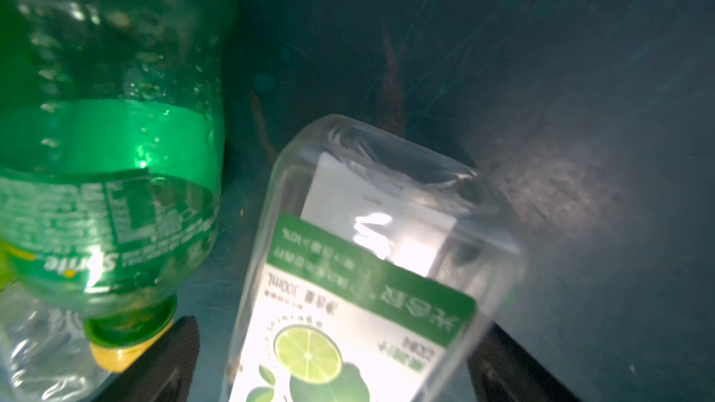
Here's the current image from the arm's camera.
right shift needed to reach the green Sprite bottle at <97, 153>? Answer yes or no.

No

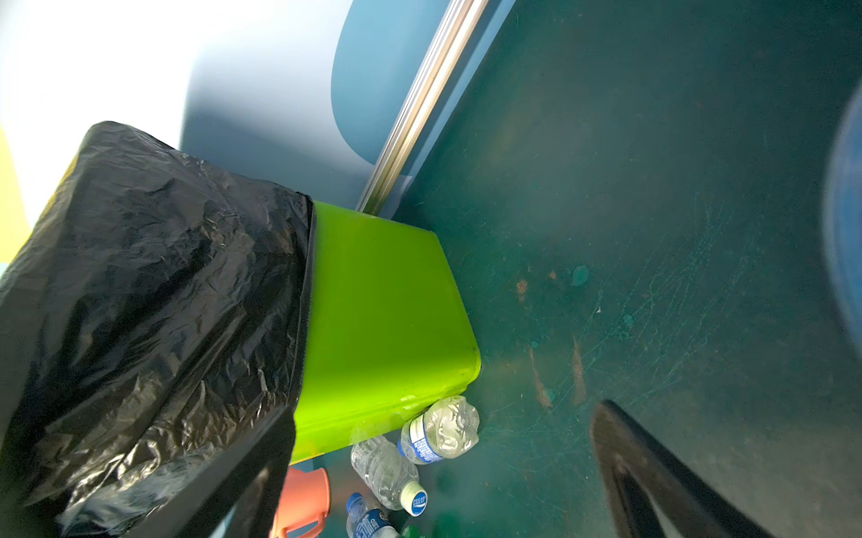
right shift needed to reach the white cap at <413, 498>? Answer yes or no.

No

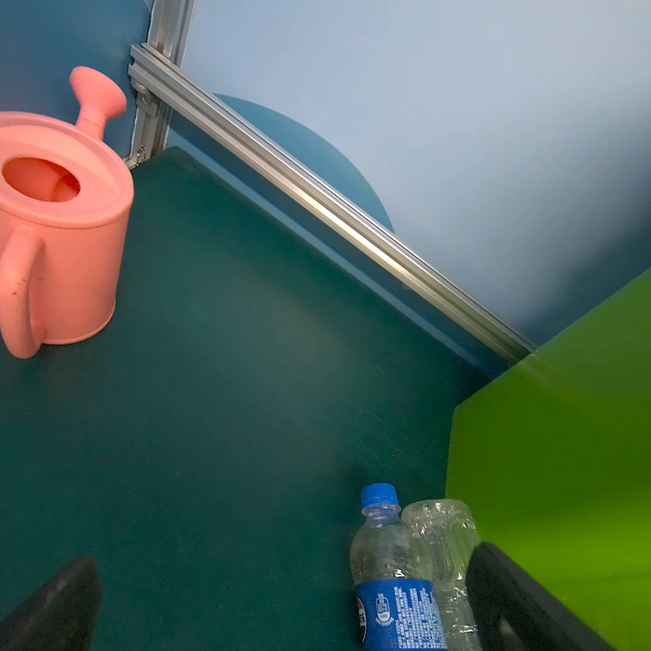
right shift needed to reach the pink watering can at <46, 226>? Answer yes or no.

No

